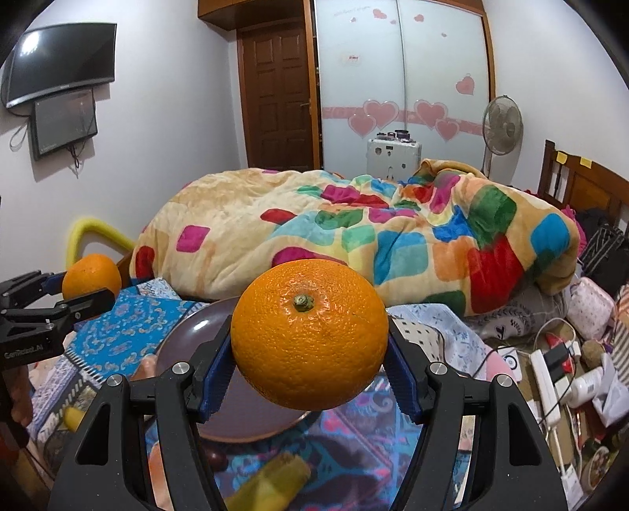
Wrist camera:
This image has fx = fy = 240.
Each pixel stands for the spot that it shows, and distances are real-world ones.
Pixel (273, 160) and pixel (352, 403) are 2.692 m apart.
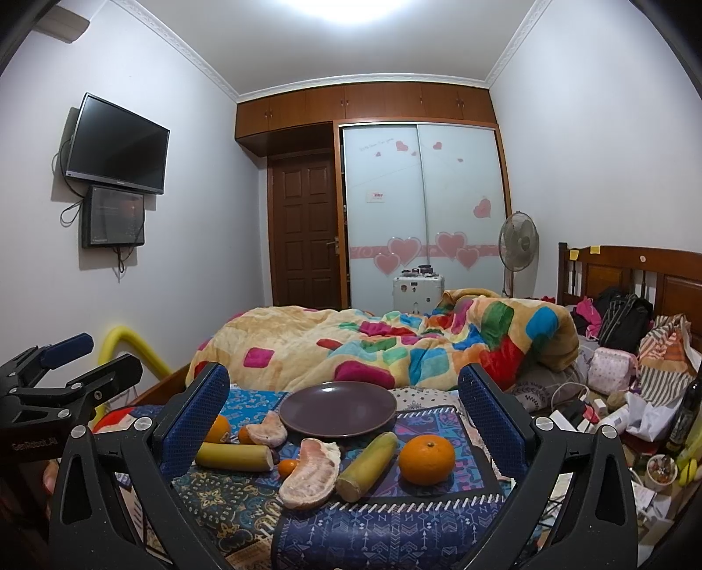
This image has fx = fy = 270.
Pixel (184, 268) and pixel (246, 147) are 1.615 m apart.
